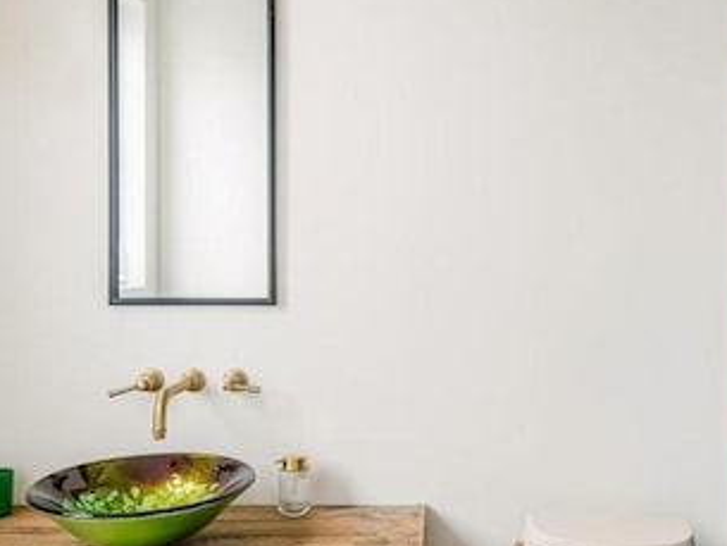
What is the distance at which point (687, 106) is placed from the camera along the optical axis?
5.36 ft

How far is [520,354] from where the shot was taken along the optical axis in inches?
66.1

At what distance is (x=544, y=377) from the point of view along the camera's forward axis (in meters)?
1.67

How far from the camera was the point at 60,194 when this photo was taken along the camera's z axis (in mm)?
1774

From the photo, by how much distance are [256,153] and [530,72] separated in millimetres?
563

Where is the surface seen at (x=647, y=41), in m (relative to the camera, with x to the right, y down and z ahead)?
(0.56, -0.46, 1.64)

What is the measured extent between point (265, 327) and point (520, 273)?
516mm

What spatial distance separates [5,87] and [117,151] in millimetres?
262

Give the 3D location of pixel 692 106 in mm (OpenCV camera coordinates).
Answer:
(650, -330, 1634)

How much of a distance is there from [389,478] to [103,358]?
61cm

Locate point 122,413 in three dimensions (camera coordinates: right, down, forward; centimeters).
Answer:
(-47, 28, 177)

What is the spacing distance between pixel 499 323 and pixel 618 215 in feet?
1.04

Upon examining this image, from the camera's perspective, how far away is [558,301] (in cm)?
167

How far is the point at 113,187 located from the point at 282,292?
1.28 feet

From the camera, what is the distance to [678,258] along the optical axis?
1.64 meters

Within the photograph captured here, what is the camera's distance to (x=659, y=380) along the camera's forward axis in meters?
1.65

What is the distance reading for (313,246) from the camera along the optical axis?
172 cm

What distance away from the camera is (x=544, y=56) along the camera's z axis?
166 centimetres
